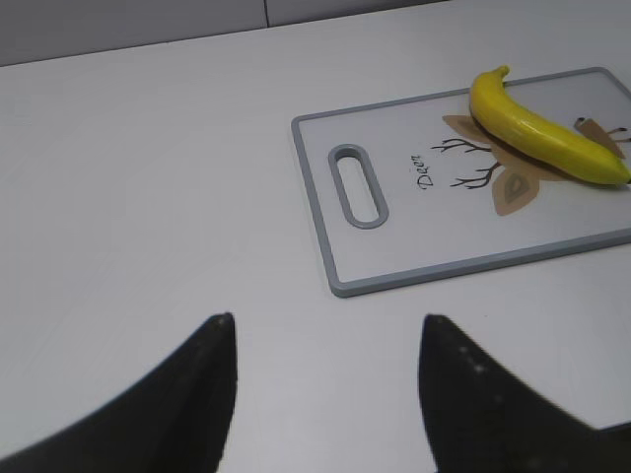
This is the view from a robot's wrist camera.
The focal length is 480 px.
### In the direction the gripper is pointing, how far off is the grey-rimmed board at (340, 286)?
Something like 9.5 inches.

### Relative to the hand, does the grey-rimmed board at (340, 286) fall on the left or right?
For the grey-rimmed board at (340, 286), it's right.

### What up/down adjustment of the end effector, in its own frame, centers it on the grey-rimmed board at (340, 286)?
Shift 4.3 inches down.

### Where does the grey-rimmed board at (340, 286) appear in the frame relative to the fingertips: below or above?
The grey-rimmed board at (340, 286) appears above the fingertips in the frame.

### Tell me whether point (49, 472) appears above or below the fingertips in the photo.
Point (49, 472) appears below the fingertips in the photo.

